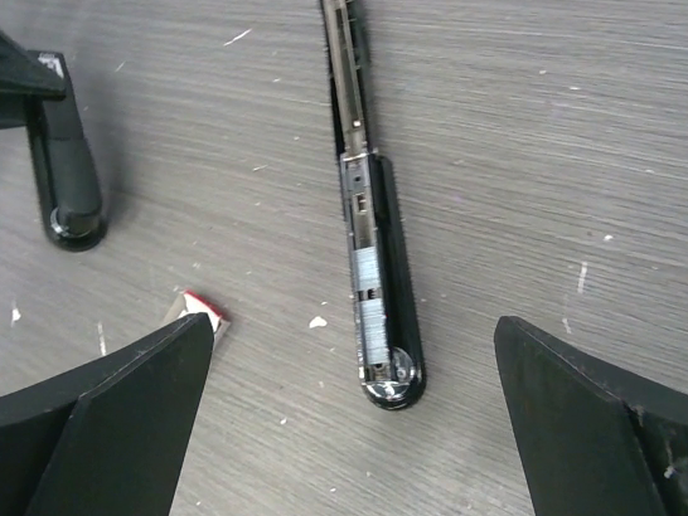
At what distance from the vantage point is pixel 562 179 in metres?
0.271

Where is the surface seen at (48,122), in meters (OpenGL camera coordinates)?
(-0.220, 0.101, -0.373)

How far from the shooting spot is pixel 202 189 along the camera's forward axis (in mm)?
369

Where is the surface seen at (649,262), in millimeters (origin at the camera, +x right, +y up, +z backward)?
(155, -2, -244)

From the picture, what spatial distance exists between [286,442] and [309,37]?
28.2cm

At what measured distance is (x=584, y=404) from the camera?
0.299 ft

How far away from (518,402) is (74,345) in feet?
1.173

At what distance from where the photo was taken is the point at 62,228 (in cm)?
37.1

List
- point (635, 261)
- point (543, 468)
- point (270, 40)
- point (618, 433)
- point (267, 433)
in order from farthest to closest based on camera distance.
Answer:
1. point (270, 40)
2. point (267, 433)
3. point (635, 261)
4. point (543, 468)
5. point (618, 433)

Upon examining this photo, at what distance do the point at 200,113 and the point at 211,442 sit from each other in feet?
0.798

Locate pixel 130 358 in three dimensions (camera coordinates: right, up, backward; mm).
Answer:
(-46, -22, -108)

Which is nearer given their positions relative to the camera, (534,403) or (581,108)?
(534,403)

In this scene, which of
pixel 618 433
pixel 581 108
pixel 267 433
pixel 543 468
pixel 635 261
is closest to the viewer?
pixel 618 433

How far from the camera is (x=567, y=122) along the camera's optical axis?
27.7 cm

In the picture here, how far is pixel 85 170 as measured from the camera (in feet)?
1.232

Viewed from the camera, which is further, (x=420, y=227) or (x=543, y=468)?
(x=420, y=227)

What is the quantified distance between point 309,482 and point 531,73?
0.275 meters

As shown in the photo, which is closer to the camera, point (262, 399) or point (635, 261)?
point (635, 261)

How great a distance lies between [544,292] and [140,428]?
21.7 cm

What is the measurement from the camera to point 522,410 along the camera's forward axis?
0.411 feet

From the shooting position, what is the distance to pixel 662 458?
0.221ft

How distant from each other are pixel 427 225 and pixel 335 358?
0.096m

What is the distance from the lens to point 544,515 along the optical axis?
0.362ft
